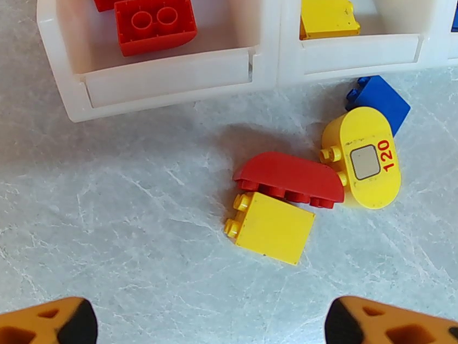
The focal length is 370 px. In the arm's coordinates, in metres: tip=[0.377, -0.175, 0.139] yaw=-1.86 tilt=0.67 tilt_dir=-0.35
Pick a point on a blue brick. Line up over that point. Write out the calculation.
Blue brick: pixel (374, 92)
Where the gripper would land: (173, 244)
Offset right in the picture ≈ 0.134 m
Offset up in the picture ≈ 0.095 m
Picture right, in the arm's axes = (cos(yaw), sin(yaw)) = (cos(-1.86), sin(-1.86)) = (-0.285, -0.958)
Picture up, in the arm's axes = (-sin(yaw), cos(yaw)) = (0.958, -0.285)
Move = offset right × picture right + offset up × picture up = 0.134 × (-0.285, -0.958) + 0.095 × (0.958, -0.285) = (0.053, -0.155) m
New position = tip + move = (0.377, -0.175) + (0.053, -0.155) = (0.430, -0.330) m
Length of the move = √(0.053² + (-0.155)²) = 0.164 m
Already lined up (within 0.02 m)? 0.164 ≥ 0.02, so no
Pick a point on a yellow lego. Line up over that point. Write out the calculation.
Yellow lego: pixel (267, 226)
Where the gripper would land: (173, 244)
Offset right in the picture ≈ 0.050 m
Offset up in the picture ≈ 0.013 m
Picture right, in the arm's axes = (cos(yaw), sin(yaw)) = (cos(-1.86), sin(-1.86)) = (-0.285, -0.958)
Picture up, in the arm's axes = (-sin(yaw), cos(yaw)) = (0.958, -0.285)
Move = offset right × picture right + offset up × picture up = 0.050 × (-0.285, -0.958) + 0.013 × (0.958, -0.285) = (-0.002, -0.052) m
New position = tip + move = (0.377, -0.175) + (-0.002, -0.052) = (0.375, -0.227) m
Length of the move = √((-0.002)² + (-0.052)²) = 0.052 m
Already lined up (within 0.02 m)? 0.052 ≥ 0.02, so no
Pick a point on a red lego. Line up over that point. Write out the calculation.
Red lego: pixel (275, 174)
Where the gripper would land: (173, 244)
Offset right in the picture ≈ 0.055 m
Offset up in the picture ≈ 0.042 m
Picture right, in the arm's axes = (cos(yaw), sin(yaw)) = (cos(-1.86), sin(-1.86)) = (-0.285, -0.958)
Picture up, in the arm's axes = (-sin(yaw), cos(yaw)) = (0.958, -0.285)
Move = offset right × picture right + offset up × picture up = 0.055 × (-0.285, -0.958) + 0.042 × (0.958, -0.285) = (0.025, -0.065) m
New position = tip + move = (0.377, -0.175) + (0.025, -0.065) = (0.402, -0.240) m
Length of the move = √(0.025² + (-0.065)²) = 0.070 m
Already lined up (within 0.02 m)? 0.070 ≥ 0.02, so no
